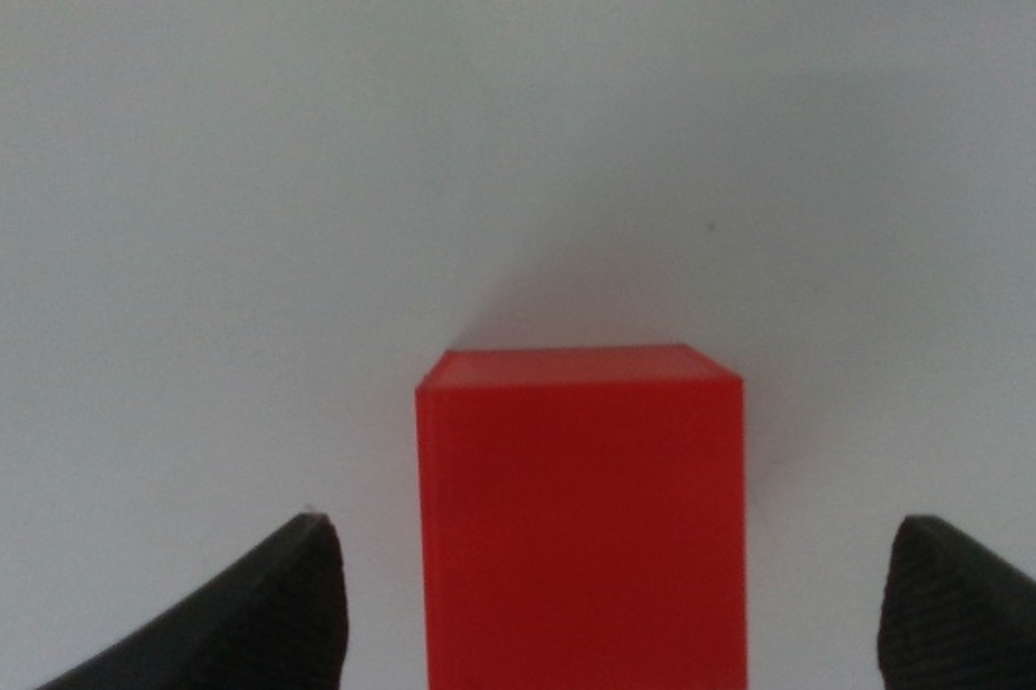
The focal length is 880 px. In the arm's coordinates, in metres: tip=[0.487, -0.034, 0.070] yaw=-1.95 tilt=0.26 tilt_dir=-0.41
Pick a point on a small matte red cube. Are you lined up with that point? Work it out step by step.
Small matte red cube: pixel (579, 440)
Spot straight below the gripper: (607, 541)
Gap right in the picture ≈ -0.004 m
Gap up in the picture ≈ 0.017 m
Picture right, in the arm's axes = (cos(yaw), sin(yaw)) = (cos(-1.95), sin(-1.95)) = (-0.370, -0.929)
Picture up, in the arm's axes = (-sin(yaw), cos(yaw)) = (0.929, -0.370)
Move = gap right × picture right + gap up × picture up = -0.004 × (-0.370, -0.929) + 0.017 × (0.929, -0.370) = (0.017, -0.003) m
Goal = tip + move = (0.487, -0.034) + (0.017, -0.003) = (0.504, -0.037) m
Distance to move = √(0.017² + (-0.003)²) = 0.017 m
Lined up (within 0.02 m)? 0.017 < 0.02, so yes
